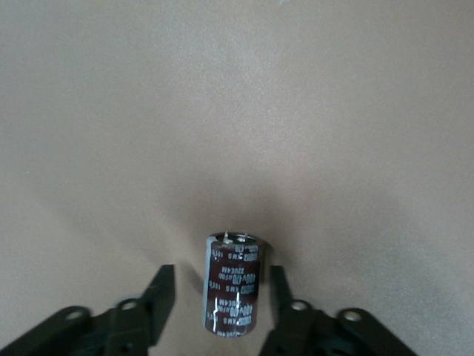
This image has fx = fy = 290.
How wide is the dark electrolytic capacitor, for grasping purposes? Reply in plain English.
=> Probably around 2.7cm.
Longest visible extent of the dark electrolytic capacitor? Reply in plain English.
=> Estimated 5.2cm.
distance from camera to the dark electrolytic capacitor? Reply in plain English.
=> Looks like 13.9cm.
